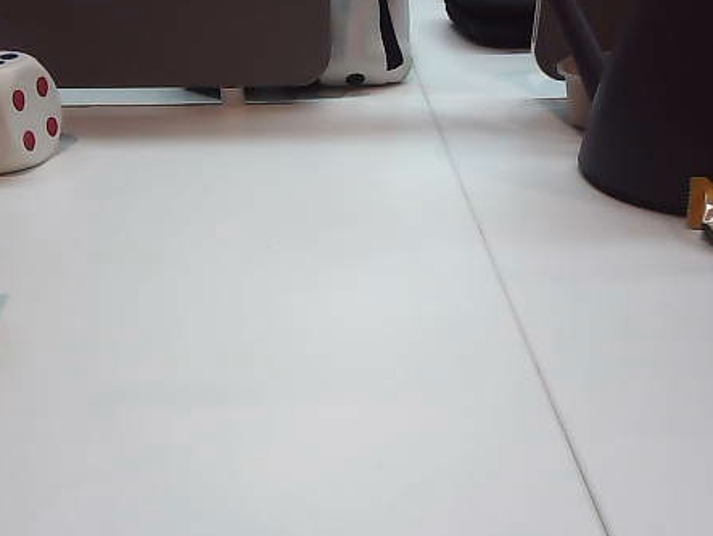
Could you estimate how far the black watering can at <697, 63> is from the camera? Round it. Approximately 49 centimetres
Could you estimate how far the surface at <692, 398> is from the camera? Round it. Approximately 35 centimetres
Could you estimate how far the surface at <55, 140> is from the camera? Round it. Approximately 62 centimetres
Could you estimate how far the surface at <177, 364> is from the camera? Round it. Approximately 37 centimetres
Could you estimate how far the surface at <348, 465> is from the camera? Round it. Approximately 31 centimetres
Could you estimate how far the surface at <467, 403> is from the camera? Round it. Approximately 34 centimetres
